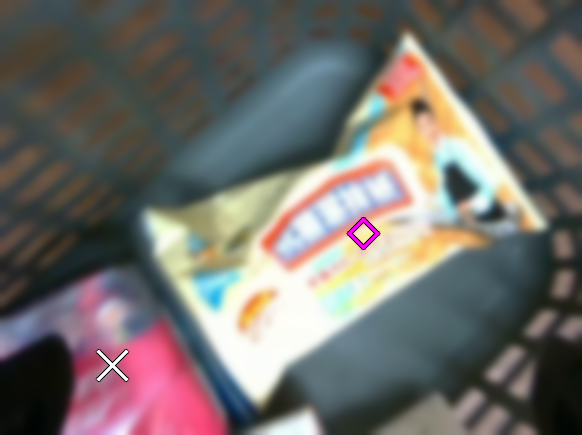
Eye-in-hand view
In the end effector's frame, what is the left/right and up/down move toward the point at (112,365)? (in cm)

9.1 cm to the left, 10.2 cm down

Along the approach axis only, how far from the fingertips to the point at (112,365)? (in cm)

9.6 cm

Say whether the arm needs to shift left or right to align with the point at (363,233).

right

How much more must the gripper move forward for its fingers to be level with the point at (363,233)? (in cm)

14.8 cm

